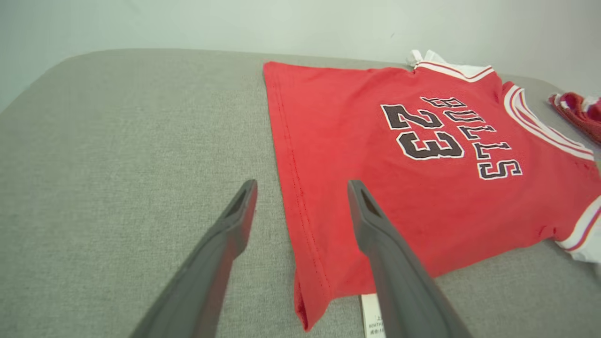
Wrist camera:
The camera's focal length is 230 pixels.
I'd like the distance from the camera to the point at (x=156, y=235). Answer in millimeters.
167 millimeters
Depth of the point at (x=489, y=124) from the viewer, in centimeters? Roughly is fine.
30 centimeters
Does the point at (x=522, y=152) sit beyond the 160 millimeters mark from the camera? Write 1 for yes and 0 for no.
1
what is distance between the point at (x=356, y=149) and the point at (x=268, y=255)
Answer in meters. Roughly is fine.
0.13 meters
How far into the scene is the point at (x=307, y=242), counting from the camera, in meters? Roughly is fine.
0.17 meters
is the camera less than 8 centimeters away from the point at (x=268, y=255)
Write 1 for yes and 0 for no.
0
